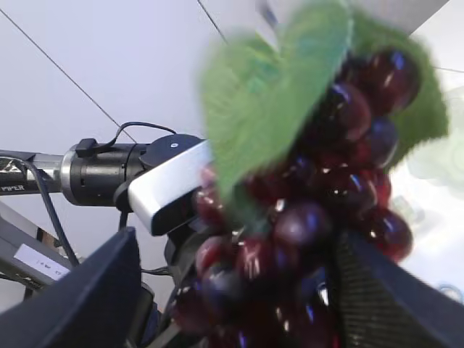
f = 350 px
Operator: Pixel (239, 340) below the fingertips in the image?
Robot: yes
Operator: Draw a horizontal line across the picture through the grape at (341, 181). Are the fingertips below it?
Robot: yes
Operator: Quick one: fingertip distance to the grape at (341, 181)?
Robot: about 4.1 cm
